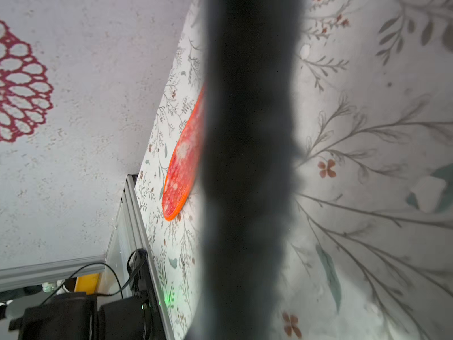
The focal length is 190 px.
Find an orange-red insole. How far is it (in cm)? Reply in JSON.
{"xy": [184, 159], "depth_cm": 26.2}
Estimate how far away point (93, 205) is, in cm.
51.0
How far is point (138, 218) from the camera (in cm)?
41.2
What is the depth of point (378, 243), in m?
0.103
